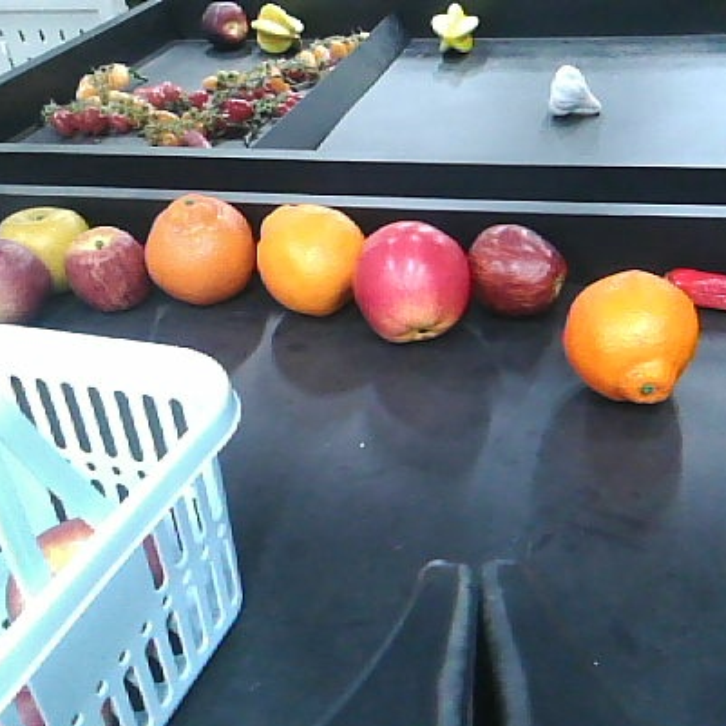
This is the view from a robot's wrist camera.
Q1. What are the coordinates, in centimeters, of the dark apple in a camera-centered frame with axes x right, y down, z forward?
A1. (2.8, -10.9, 70.8)

